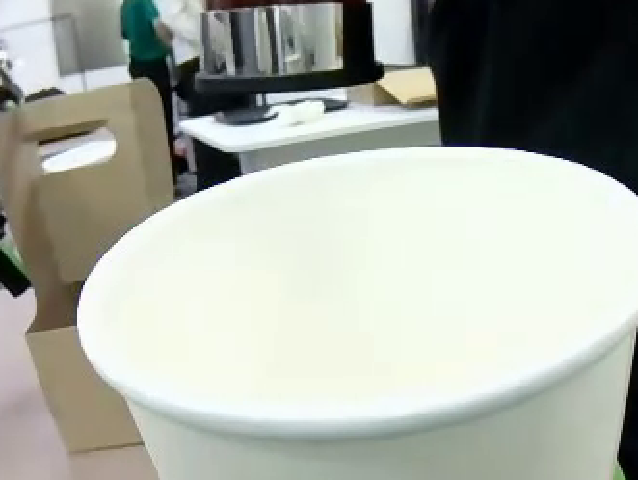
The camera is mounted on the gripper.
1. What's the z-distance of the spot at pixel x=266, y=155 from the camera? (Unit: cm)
Approx. 158.2 cm
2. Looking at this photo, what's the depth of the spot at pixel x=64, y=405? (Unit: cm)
Approx. 42.7 cm
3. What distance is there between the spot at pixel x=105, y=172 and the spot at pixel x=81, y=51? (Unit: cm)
Approx. 583.4 cm
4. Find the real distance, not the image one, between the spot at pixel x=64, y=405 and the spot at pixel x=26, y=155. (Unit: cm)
Approx. 17.6 cm
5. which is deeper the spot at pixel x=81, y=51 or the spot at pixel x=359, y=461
The spot at pixel x=81, y=51
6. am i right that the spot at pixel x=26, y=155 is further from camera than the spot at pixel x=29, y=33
No
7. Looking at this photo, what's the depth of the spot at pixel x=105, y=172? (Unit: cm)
Approx. 48.7 cm
